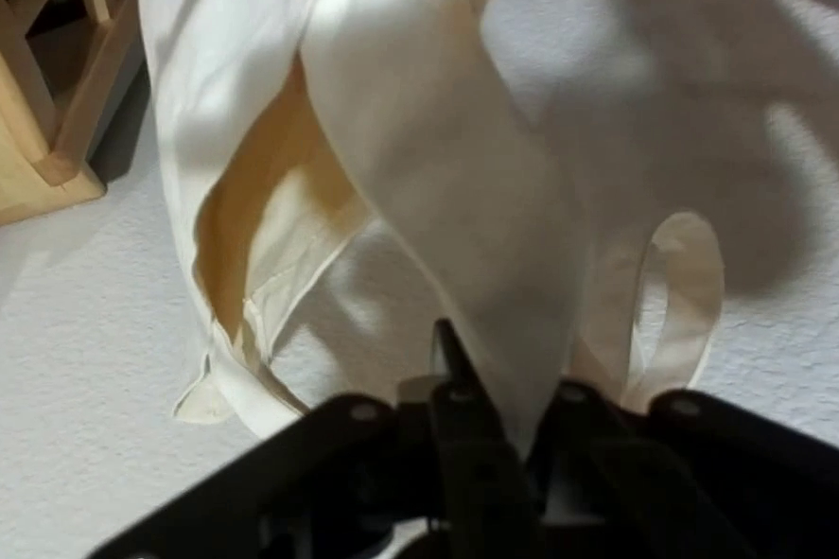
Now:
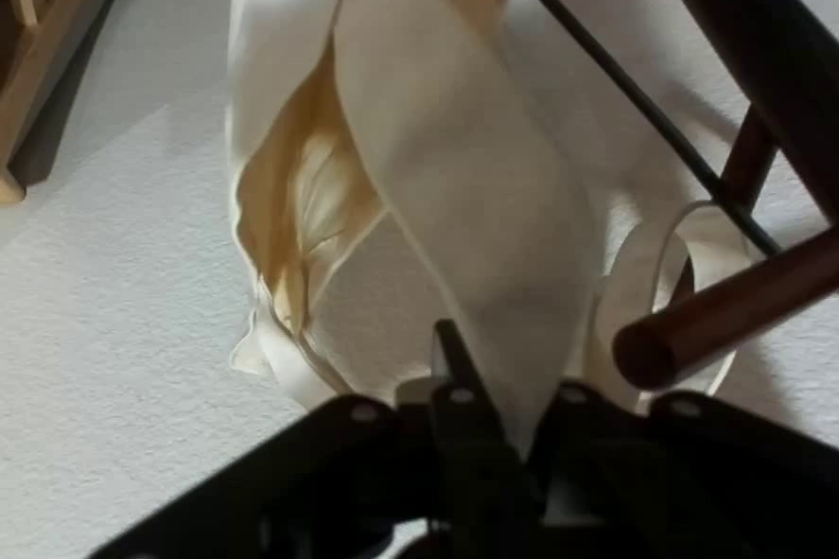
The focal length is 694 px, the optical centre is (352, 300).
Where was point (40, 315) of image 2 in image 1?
[129, 302]
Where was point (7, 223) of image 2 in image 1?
[89, 219]
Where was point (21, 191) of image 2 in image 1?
[102, 187]
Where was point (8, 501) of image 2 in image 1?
[107, 492]
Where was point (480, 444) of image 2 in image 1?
on the gripper
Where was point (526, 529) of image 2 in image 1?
on the gripper
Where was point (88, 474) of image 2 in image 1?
[192, 457]
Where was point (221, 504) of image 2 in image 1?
on the gripper
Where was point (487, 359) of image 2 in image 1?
on the gripper
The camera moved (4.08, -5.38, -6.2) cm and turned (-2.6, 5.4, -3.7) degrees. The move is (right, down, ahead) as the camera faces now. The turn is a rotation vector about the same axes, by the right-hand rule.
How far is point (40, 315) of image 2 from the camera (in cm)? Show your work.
Same point in image 1: (129, 302)
Lens distortion: small
Without the rotation = (129, 302) rotated by (2.6, -5.4, 3.7) degrees = (55, 253)
Disparity in y = 253 - 315 = -62 px
Pixels from centre = 253 - 300 = -47 px
Depth = (focal length · move down - pixels from centre · move ahead) / disparity = (694 · (-5.38) - (-47) · (-6.2)) / (-62) = (-3733.72 - 291.4) / (-62) = -4025.12 / (-62) = 64.9 cm
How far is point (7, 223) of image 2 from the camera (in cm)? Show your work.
Same point in image 1: (89, 219)
Lens distortion: small
Without the rotation = (89, 219) rotated by (2.6, -5.4, 3.7) degrees = (16, 163)
Disparity in y = 163 - 223 = -60 px
Pixels from centre = 163 - 300 = -137 px
Depth = (focal length · move down - pixels from centre · move ahead) / disparity = (694 · (-5.38) - (-137) · (-6.2)) / (-60) = (-3733.72 - 849.4) / (-60) = -4583.12 / (-60) = 76.4 cm
